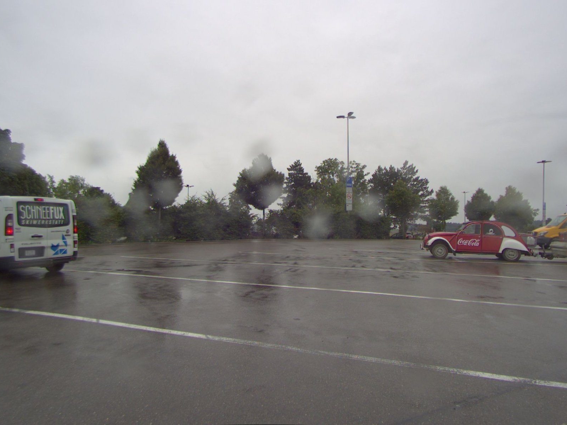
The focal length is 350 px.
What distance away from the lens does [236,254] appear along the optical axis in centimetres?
2493

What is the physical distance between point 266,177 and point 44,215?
56.5ft

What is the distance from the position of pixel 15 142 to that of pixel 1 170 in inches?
99.4

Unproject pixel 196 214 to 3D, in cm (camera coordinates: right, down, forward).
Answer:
(-601, 15, 2372)

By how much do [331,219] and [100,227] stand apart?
17.7 metres

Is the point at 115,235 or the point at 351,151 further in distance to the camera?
the point at 351,151

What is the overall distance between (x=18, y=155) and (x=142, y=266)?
10463 mm

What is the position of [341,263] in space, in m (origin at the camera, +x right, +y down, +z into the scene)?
(5.08, 4.37, 31.21)

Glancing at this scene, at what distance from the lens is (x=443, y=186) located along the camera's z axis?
36713 mm

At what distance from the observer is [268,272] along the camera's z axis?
2623 centimetres

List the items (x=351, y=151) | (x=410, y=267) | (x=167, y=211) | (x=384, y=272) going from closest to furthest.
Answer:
1. (x=384, y=272)
2. (x=410, y=267)
3. (x=167, y=211)
4. (x=351, y=151)

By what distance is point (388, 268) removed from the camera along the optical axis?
1013 centimetres

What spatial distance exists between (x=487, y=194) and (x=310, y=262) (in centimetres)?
3526

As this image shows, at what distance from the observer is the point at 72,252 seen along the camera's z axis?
346 inches

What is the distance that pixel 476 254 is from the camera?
47.1 feet

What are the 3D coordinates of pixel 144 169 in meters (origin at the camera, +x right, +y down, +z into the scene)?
(-8.95, -2.67, 22.04)

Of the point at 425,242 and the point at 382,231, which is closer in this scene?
the point at 425,242

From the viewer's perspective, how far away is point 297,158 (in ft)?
220

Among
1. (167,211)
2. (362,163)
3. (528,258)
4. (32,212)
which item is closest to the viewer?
(32,212)

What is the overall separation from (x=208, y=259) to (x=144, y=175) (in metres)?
6.85

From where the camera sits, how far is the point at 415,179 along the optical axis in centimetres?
5753

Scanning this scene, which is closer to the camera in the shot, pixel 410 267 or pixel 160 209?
pixel 410 267

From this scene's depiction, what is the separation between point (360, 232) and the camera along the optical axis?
3083 cm
